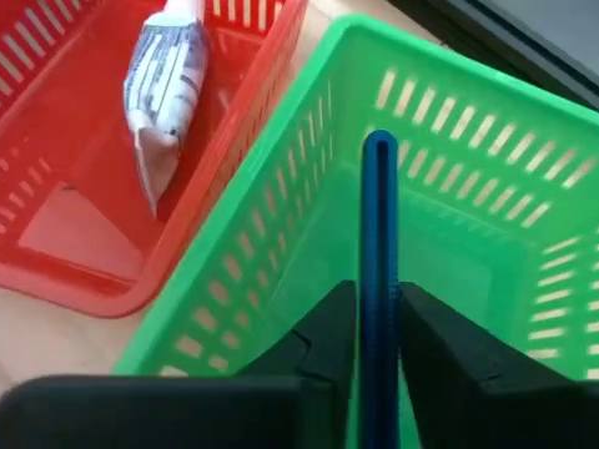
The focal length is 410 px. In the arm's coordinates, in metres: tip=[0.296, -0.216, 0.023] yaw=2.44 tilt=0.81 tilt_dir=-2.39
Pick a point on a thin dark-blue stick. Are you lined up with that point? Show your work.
Thin dark-blue stick: at (378, 213)
Where the gripper would land, going straight down: (384, 296)
Error right in the picture ≈ -0.003 m
Error up in the picture ≈ 0.019 m
Picture right, in the arm's axes = (cos(yaw), sin(yaw)) = (cos(2.44), sin(2.44)) = (-0.764, 0.645)
Picture up, in the arm's axes = (-sin(yaw), cos(yaw)) = (-0.645, -0.764)
Move = error right × picture right + error up × picture up = -0.003 × (-0.764, 0.645) + 0.019 × (-0.645, -0.764) = (-0.010, -0.016) m
Goal = tip + move = (0.296, -0.216) + (-0.010, -0.016) = (0.286, -0.232) m
Length of the move = √((-0.010)² + (-0.016)²) = 0.019 m
Lined up (within 0.02 m)? 0.019 < 0.02, so yes
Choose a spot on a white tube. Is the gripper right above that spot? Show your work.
White tube: at (164, 92)
Where the gripper would land, going straight down: (384, 296)
Error right in the picture ≈ -0.073 m
Error up in the picture ≈ 0.071 m
Picture right, in the arm's axes = (cos(yaw), sin(yaw)) = (cos(2.44), sin(2.44)) = (-0.764, 0.645)
Picture up, in the arm's axes = (-sin(yaw), cos(yaw)) = (-0.645, -0.764)
Move = error right × picture right + error up × picture up = -0.073 × (-0.764, 0.645) + 0.071 × (-0.645, -0.764) = (0.010, -0.101) m
Goal = tip + move = (0.296, -0.216) + (0.010, -0.101) = (0.306, -0.317) m
Length of the move = √(0.010² + (-0.101)²) = 0.101 m
Lined up (within 0.02 m)? 0.101 ≥ 0.02, so no
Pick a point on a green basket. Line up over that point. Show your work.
Green basket: at (548, 237)
Where the gripper would land, going straight down: (384, 296)
Error right in the picture ≈ 0.066 m
Error up in the picture ≈ 0.031 m
Picture right, in the arm's axes = (cos(yaw), sin(yaw)) = (cos(2.44), sin(2.44)) = (-0.764, 0.645)
Picture up, in the arm's axes = (-sin(yaw), cos(yaw)) = (-0.645, -0.764)
Move = error right × picture right + error up × picture up = 0.066 × (-0.764, 0.645) + 0.031 × (-0.645, -0.764) = (-0.070, 0.019) m
Goal = tip + move = (0.296, -0.216) + (-0.070, 0.019) = (0.226, -0.197) m
Length of the move = √((-0.070)² + 0.019²) = 0.073 m
Already lined up (within 0.02 m)? 0.073 ≥ 0.02, so no
